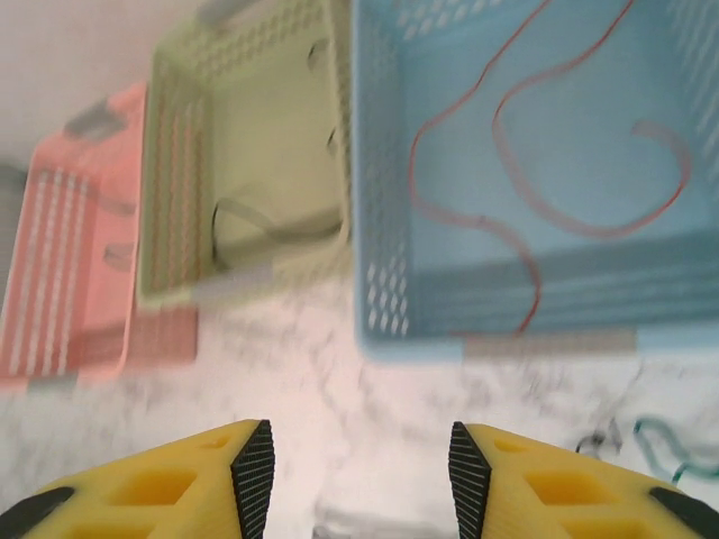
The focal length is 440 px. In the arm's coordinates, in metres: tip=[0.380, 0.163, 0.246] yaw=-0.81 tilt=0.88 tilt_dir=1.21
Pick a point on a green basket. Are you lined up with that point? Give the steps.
Green basket: at (248, 128)
Spot straight below the gripper: (529, 425)
Offset right in the picture ≈ -0.249 m
Offset up in the picture ≈ 0.301 m
Picture right, in the arm's axes = (cos(yaw), sin(yaw)) = (cos(-0.81), sin(-0.81)) = (0.689, -0.724)
Picture up, in the arm's axes = (-sin(yaw), cos(yaw)) = (0.724, 0.689)
Move = offset right × picture right + offset up × picture up = -0.249 × (0.689, -0.724) + 0.301 × (0.724, 0.689) = (0.046, 0.388) m
New position = tip + move = (0.380, 0.163) + (0.046, 0.388) = (0.426, 0.551) m
Distance to move = √(0.046² + 0.388²) = 0.391 m
Lined up (within 0.02 m)? 0.391 ≥ 0.02, so no
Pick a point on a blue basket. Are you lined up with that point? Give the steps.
Blue basket: at (602, 137)
Spot straight below the gripper: (529, 425)
Offset right in the picture ≈ 0.071 m
Offset up in the picture ≈ 0.188 m
Picture right, in the arm's axes = (cos(yaw), sin(yaw)) = (cos(-0.81), sin(-0.81)) = (0.689, -0.724)
Picture up, in the arm's axes = (-sin(yaw), cos(yaw)) = (0.724, 0.689)
Move = offset right × picture right + offset up × picture up = 0.071 × (0.689, -0.724) + 0.188 × (0.724, 0.689) = (0.185, 0.078) m
New position = tip + move = (0.380, 0.163) + (0.185, 0.078) = (0.565, 0.241) m
Distance to move = √(0.185² + 0.078²) = 0.201 m
Lined up (within 0.02 m)? 0.201 ≥ 0.02, so no
